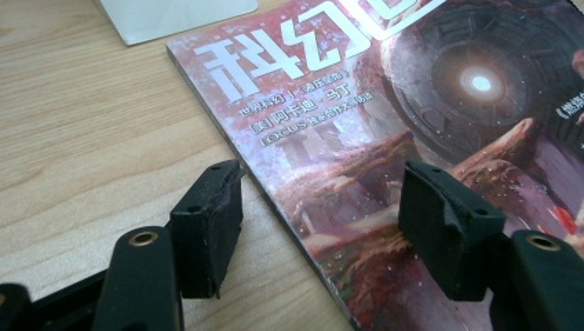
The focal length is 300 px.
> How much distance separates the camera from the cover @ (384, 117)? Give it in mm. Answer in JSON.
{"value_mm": 128}
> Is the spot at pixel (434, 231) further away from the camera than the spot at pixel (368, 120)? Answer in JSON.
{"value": false}
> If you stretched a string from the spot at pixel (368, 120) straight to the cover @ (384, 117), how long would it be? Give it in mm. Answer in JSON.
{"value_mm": 8}
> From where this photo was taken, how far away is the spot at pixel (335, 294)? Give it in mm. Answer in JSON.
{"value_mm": 93}
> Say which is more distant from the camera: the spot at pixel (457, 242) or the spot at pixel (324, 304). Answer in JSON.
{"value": "spot at pixel (324, 304)"}
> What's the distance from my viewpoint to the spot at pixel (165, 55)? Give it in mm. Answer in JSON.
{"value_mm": 150}
